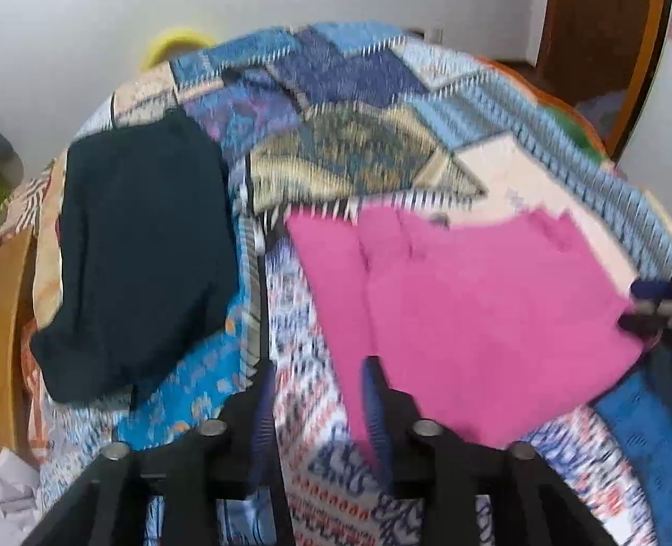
How far away from the viewer does the point at column 472, row 309 sit? Report lengths in inches.
=> 6.7 inches
Camera-to-point at column 121, row 48 range? Report lengths in inches.
=> 32.5 inches
is the point at column 210, row 486 behind the point at column 312, row 389 depth-wise
=> no
Which is nearer to the camera, would you say: the point at column 457, row 366 or the point at column 465, row 279?
=> the point at column 457, row 366
From where this photo was taken, how far away is the point at column 574, row 396? Report lengths in inches.
=> 5.1 inches
How distant is the point at column 121, row 48 from the point at column 472, row 309? Report lengths in inches.
=> 56.4 inches
